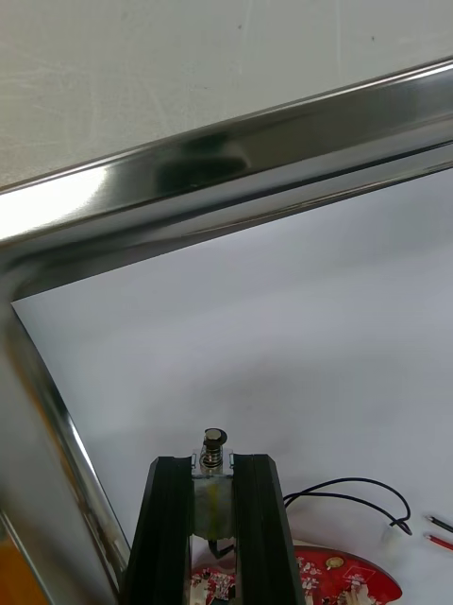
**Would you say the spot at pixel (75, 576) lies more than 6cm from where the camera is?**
yes

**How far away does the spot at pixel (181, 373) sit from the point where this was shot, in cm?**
12.2cm

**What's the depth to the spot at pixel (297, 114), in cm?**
7.7cm

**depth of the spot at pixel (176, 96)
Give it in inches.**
4.1in

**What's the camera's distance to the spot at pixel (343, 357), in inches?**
4.9in

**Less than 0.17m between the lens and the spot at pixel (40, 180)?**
yes

